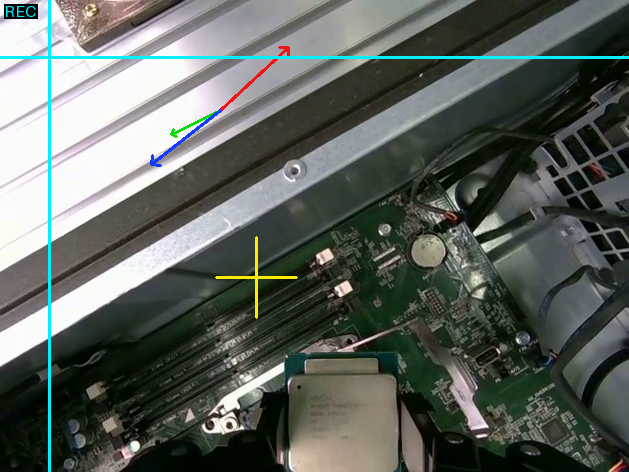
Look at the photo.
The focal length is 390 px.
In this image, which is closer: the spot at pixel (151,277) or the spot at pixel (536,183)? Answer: The spot at pixel (151,277).
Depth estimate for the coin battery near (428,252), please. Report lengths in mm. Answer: 227 mm.
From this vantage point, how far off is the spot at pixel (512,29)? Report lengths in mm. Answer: 88 mm.
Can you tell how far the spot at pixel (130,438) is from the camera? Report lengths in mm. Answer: 213 mm.
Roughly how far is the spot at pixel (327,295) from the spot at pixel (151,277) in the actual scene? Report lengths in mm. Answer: 149 mm.
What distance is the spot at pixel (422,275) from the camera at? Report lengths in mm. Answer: 230 mm.
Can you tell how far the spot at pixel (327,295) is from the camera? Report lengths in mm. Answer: 228 mm.
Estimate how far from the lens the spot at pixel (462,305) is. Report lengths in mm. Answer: 227 mm.
